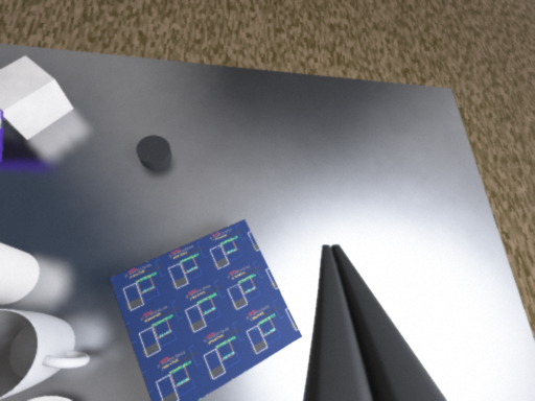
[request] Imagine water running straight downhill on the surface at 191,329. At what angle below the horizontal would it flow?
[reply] approximately 0 deg
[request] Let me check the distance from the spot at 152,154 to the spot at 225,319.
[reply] approximately 27.7 centimeters
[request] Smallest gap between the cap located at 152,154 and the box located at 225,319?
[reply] approximately 14.8 centimeters
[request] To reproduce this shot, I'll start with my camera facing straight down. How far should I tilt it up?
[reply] approximately 24 deg
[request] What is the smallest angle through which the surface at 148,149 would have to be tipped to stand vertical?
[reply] approximately 90 deg
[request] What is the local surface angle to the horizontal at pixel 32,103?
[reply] approximately 90 deg
